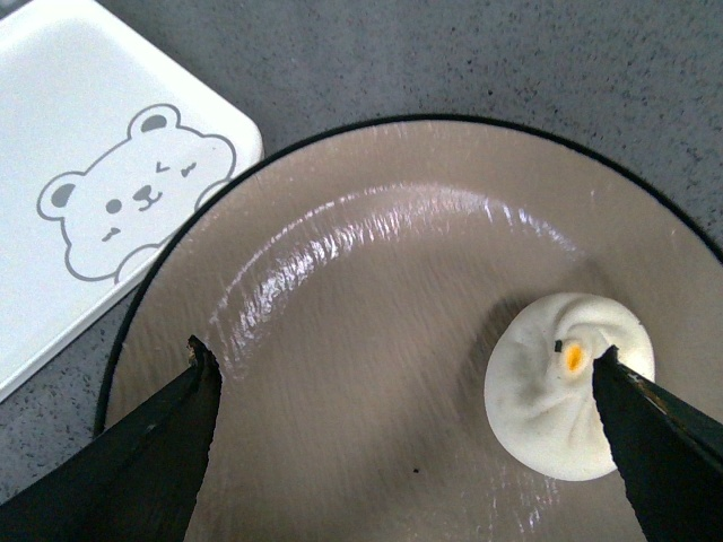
Tell me whether the plate located at (x=353, y=281) sits left of the fingers.
Yes.
Can you tell how far the plate located at (x=353, y=281) is from the camera? Tell me briefly.
That's 0.188 m.
